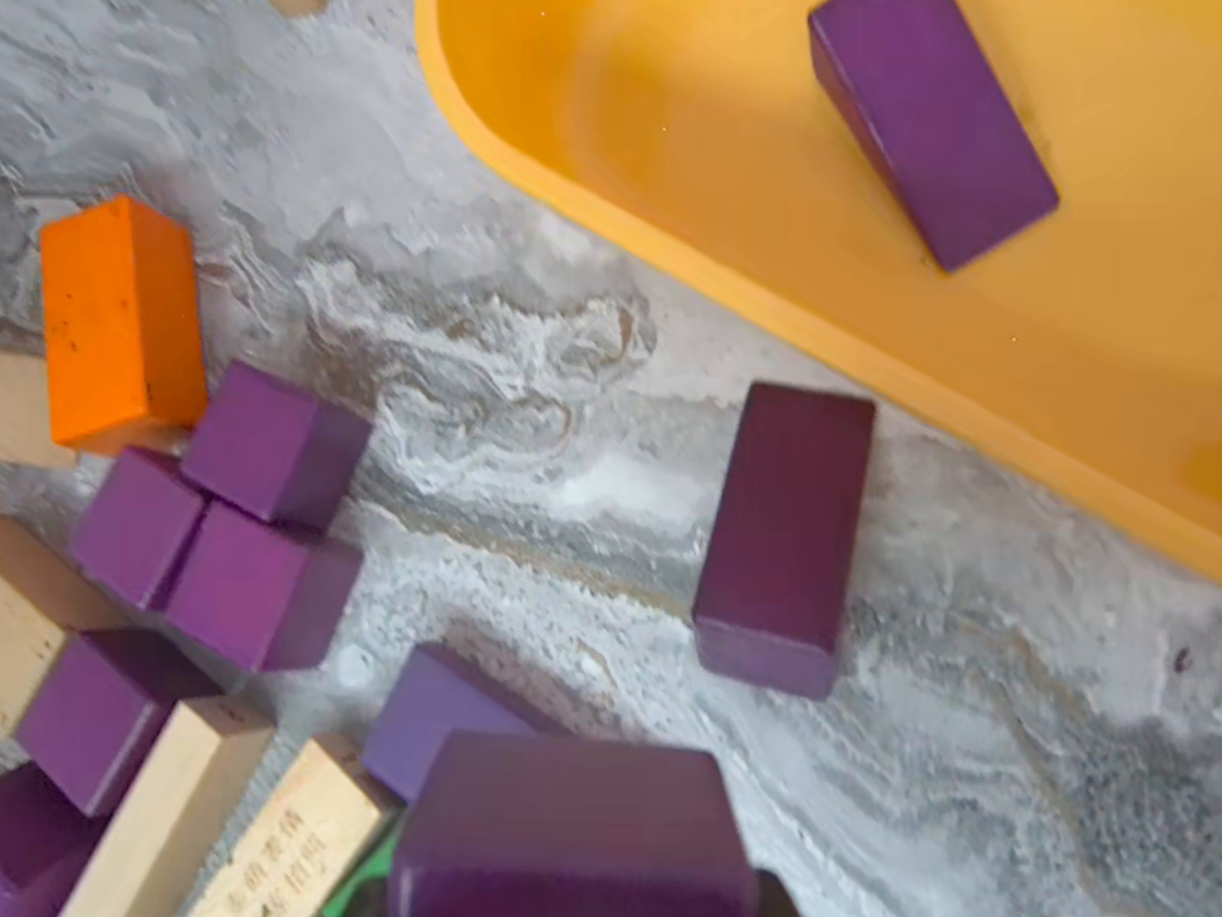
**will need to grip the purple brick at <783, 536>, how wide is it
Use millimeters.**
30 millimeters

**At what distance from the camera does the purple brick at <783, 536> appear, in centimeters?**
21.7 centimeters

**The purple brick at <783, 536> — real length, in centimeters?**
6.2 centimeters

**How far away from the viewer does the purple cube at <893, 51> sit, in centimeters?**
22.6 centimeters

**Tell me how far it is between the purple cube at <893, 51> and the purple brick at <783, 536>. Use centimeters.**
10.4 centimeters

